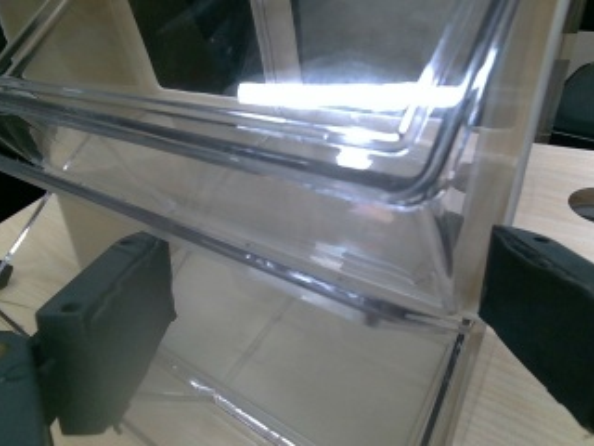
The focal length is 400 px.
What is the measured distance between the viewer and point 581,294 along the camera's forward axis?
70mm

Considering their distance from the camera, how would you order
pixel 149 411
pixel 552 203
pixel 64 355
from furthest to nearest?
pixel 552 203, pixel 149 411, pixel 64 355

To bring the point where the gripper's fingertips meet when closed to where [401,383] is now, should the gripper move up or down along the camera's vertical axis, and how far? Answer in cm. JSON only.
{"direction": "down", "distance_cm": 9.0}

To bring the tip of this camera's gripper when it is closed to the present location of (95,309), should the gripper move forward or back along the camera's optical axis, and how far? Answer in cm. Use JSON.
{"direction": "back", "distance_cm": 4.6}

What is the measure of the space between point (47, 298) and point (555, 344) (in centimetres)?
39.0

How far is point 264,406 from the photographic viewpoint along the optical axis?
0.804 feet

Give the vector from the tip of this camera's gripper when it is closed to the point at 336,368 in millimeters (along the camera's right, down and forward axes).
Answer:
(18, 86, 144)

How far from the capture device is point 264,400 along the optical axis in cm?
24.8

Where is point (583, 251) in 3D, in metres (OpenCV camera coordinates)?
(0.210, 0.021, 0.296)

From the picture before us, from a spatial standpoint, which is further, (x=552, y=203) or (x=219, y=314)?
(x=552, y=203)

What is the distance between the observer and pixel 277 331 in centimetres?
28.3

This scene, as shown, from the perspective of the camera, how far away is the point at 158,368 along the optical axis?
278mm

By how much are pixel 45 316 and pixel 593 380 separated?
9.0cm

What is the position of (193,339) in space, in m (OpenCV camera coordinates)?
(-0.075, 0.084, 0.291)

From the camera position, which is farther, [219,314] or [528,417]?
[219,314]

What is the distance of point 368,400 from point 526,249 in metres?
0.182

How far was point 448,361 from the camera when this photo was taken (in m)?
0.247

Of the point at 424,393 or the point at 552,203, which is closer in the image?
the point at 424,393

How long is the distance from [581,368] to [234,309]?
0.257 metres

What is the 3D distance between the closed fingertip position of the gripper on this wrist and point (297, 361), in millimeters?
173

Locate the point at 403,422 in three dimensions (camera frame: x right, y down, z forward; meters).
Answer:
(0.060, 0.112, 0.225)

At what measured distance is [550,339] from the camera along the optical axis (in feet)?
0.254

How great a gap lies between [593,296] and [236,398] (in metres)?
0.226

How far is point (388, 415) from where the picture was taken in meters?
0.229

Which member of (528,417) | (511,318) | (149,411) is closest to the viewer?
(511,318)

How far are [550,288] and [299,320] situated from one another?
22.3 centimetres

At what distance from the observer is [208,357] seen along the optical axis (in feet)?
0.911
